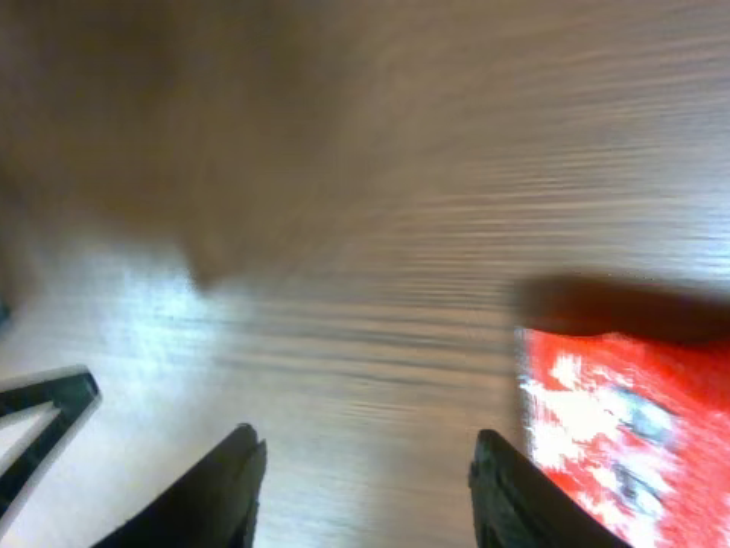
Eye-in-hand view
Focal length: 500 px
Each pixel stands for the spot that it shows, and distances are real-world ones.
Give an estimate of the distance between the point at (429,352) and the point at (712,31).
Answer: 4.8 in
Quick one: depth of the point at (148,314)?
Answer: 8.6 in
Find the depth of the point at (429,352).
Answer: 7.1 in
Which is nearest the camera out of the point at (155,337) and the point at (697,503)?
Answer: the point at (697,503)
Please report the distance between the lens and the point at (212,143).
Answer: 6.4 in
